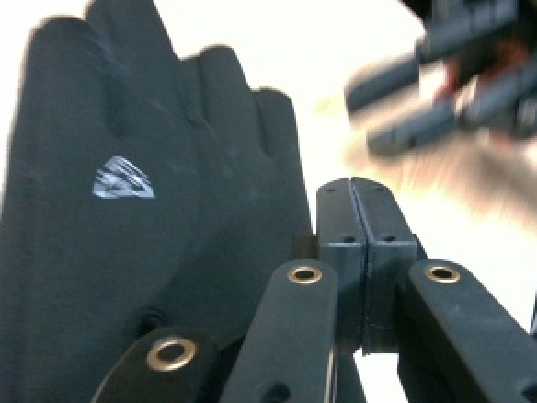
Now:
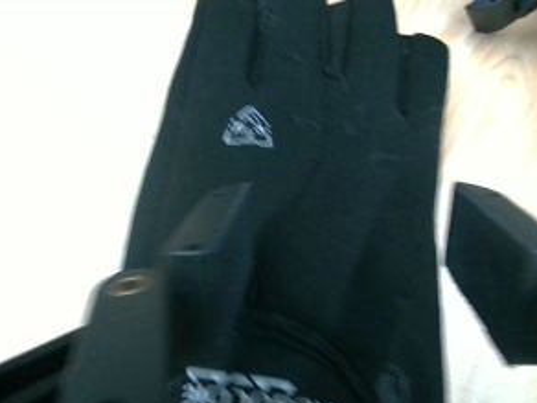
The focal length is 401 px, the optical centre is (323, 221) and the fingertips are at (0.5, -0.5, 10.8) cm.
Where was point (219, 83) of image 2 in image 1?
[77, 135]
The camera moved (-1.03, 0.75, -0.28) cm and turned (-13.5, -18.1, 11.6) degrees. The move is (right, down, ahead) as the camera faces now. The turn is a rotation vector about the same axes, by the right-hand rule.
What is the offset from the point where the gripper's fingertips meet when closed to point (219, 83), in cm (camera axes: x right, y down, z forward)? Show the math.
Match in image 1: (77, 135)
Lens distortion: too large to triangulate
Depth ≈ 16.5 cm
Right of the camera = (x - centre x) · depth / focal length = (219 - 323) · 16.5 / 401 = -4.3 cm
Down from the camera = (y - centre y) · depth / focal length = (83 - 221) · 16.5 / 401 = -5.7 cm
From the fingertips = (right, down, depth) - fingertips = (-4.3, -5.7, 16.5) - (0.5, -0.5, 10.8) = (-4.8, -5.2, 5.7) cm
Would the fingertips close on that exact spot? no
